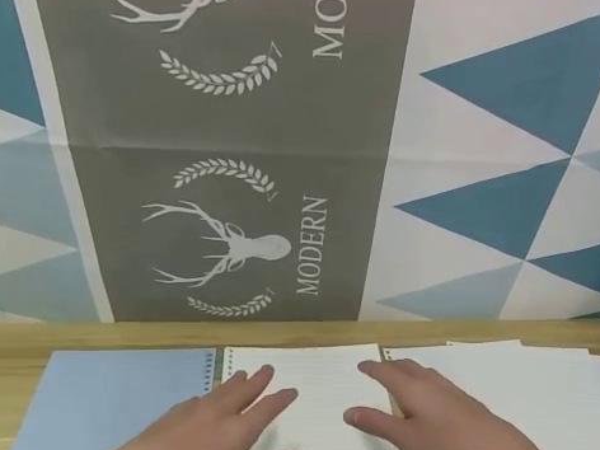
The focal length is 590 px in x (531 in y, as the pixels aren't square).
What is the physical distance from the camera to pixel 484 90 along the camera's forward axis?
0.548m

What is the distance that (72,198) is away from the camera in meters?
0.610

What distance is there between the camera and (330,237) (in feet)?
2.130

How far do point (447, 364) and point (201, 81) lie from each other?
0.430 metres

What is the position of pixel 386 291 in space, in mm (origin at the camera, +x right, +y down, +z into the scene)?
(104, 90, 705)

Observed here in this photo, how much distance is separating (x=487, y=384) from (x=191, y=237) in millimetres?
378

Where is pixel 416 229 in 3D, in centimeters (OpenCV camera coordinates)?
(12.8, 0.6, 64.7)

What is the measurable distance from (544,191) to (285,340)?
1.129 feet

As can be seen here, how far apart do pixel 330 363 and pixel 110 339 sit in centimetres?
26.1

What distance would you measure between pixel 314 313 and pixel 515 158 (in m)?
0.307

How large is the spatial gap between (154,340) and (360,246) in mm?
272

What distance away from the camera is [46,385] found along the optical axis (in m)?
0.607

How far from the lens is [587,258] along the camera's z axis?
682 mm

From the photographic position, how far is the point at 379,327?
2.363ft

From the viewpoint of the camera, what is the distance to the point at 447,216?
63.2cm

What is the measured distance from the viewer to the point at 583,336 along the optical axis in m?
0.707

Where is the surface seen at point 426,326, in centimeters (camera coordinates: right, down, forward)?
(15.9, 14.2, 72.3)

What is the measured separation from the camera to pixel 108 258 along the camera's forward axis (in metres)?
0.656
